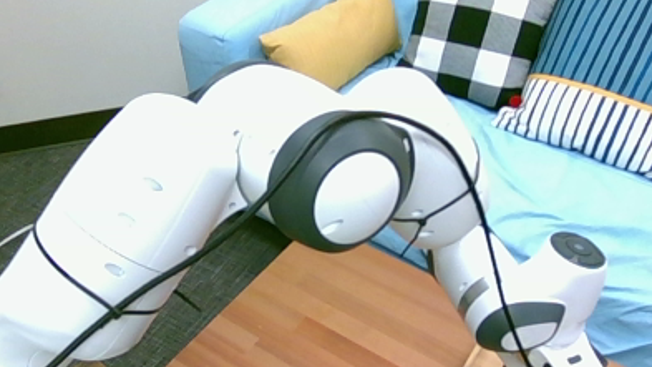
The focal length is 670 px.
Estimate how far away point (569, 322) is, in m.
0.827
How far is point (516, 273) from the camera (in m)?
0.794
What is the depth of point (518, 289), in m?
0.779
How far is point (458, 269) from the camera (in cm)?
83.1
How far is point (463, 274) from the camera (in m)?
0.823
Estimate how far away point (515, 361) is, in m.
0.961
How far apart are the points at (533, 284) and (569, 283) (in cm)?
4.3
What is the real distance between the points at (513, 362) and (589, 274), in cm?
23.1
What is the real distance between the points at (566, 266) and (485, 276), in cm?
9.2
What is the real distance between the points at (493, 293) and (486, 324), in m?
0.038
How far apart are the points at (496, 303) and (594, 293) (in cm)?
12.5
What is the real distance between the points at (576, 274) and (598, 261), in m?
0.031
